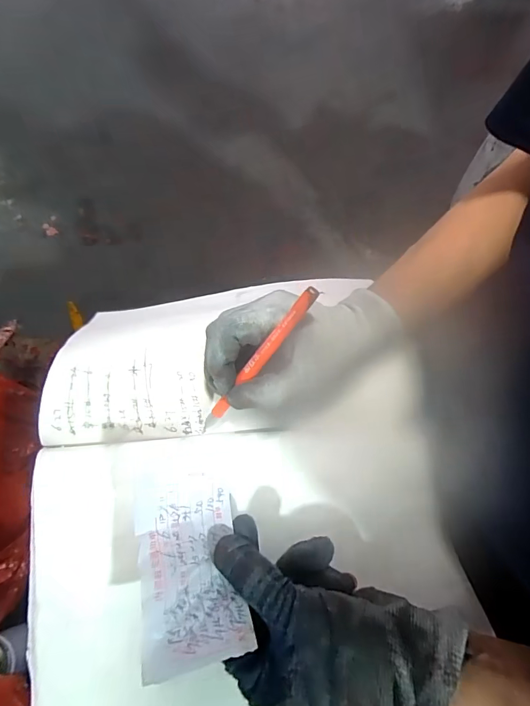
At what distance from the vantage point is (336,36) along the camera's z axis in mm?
1074

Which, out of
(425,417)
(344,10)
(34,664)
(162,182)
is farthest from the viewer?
(344,10)

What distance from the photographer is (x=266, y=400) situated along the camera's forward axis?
0.282m

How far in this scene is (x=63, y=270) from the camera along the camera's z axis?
0.897m

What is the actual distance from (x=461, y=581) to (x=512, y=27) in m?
1.383

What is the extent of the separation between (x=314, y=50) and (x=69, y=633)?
4.213 feet

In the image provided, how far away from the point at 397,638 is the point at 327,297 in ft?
0.978

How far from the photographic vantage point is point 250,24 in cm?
109.0

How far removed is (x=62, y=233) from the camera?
2.985ft

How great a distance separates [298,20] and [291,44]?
0.083m

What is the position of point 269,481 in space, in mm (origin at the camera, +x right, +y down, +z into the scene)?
(3, 97, 310)

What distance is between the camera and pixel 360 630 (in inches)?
8.49

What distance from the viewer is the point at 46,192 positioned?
3.077ft

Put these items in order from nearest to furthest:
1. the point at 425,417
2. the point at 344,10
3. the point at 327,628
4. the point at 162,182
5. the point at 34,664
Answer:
the point at 327,628, the point at 34,664, the point at 425,417, the point at 162,182, the point at 344,10

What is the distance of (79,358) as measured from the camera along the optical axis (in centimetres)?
32.7

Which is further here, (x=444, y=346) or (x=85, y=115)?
(x=85, y=115)

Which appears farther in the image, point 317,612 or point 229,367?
point 229,367

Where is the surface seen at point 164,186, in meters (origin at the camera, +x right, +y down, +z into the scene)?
(-0.219, -0.366, 0.906)

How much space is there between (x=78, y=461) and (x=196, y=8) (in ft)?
4.407

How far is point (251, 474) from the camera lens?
0.310 metres

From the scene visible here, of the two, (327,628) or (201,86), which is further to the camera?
(201,86)

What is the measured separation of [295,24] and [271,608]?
4.377ft

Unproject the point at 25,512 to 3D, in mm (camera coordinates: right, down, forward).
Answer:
(-343, 229, 594)
